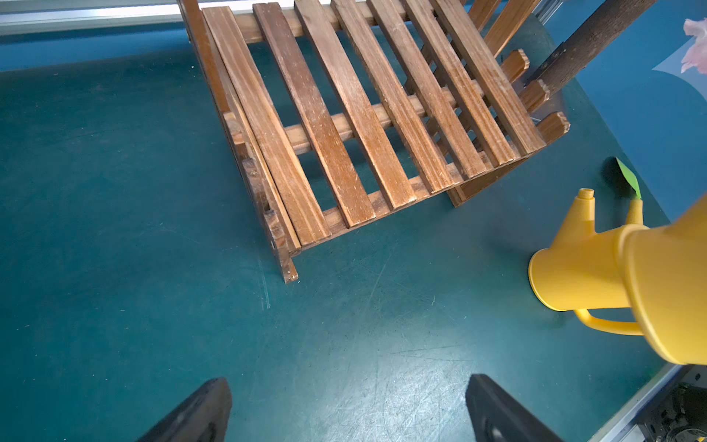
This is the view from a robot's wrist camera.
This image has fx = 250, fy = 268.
Need to know: does aligning with the small yellow watering can require a leftward move of the jaws? Return JSON. -> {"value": false}
